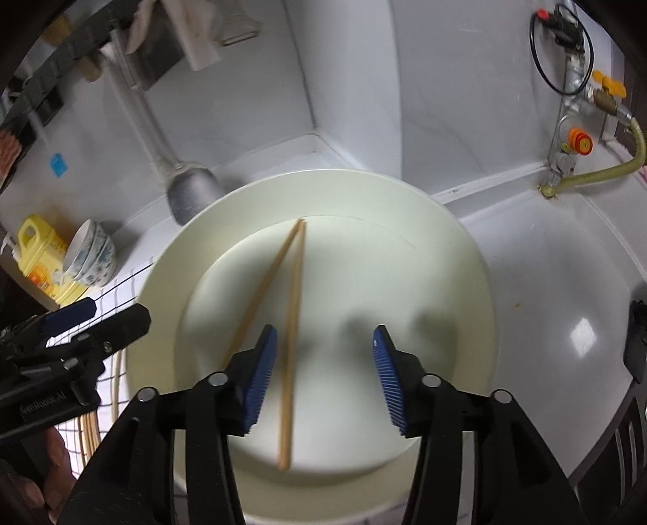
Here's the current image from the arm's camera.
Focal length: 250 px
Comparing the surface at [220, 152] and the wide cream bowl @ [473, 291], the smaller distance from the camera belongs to the wide cream bowl @ [473, 291].
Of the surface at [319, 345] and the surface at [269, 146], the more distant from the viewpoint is the surface at [269, 146].
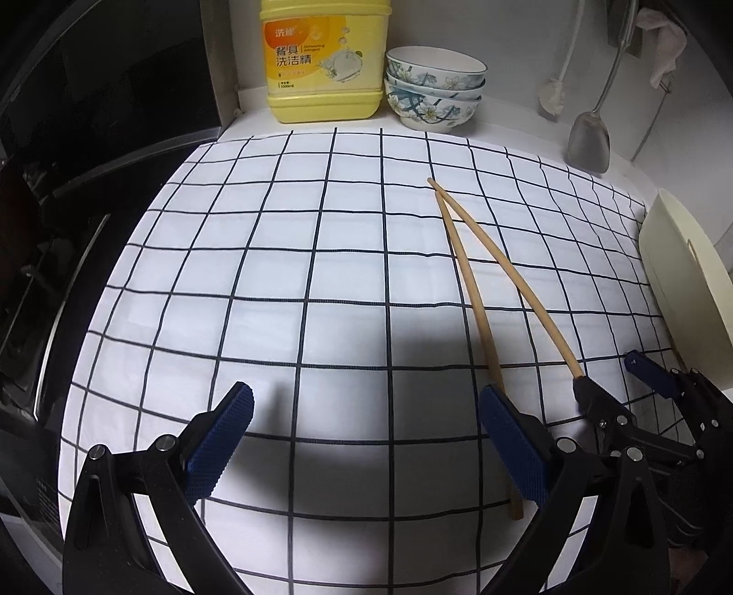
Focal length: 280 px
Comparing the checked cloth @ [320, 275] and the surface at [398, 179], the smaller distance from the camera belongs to the checked cloth @ [320, 275].
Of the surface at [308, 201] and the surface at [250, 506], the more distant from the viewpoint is the surface at [308, 201].
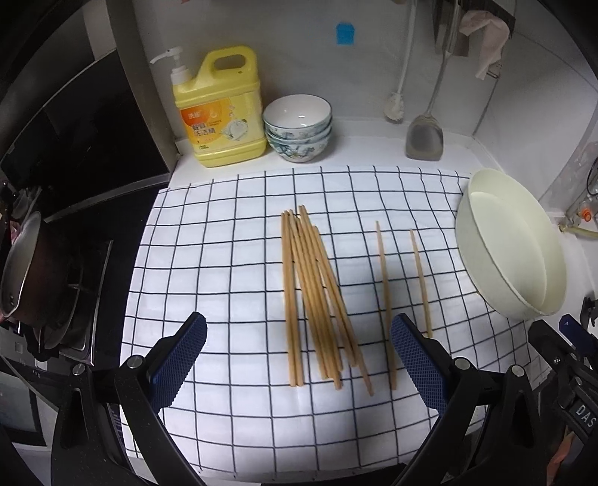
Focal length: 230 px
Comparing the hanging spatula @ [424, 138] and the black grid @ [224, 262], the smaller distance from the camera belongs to the black grid.
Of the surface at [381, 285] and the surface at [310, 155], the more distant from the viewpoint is the surface at [310, 155].
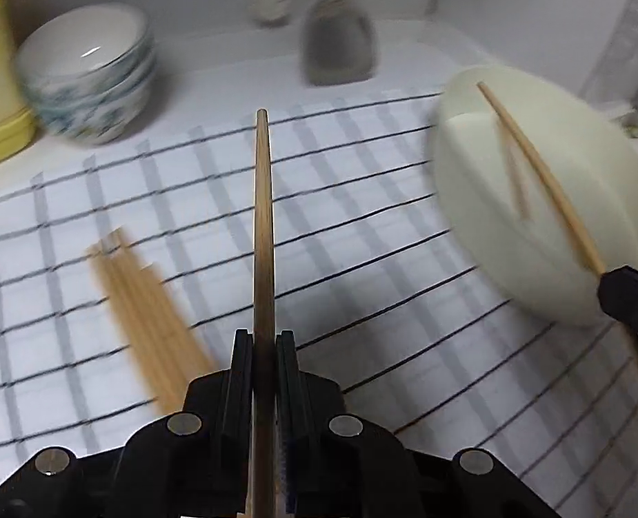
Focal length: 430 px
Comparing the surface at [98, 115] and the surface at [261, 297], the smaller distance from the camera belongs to the surface at [261, 297].
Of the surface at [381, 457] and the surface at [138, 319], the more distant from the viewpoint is the surface at [138, 319].
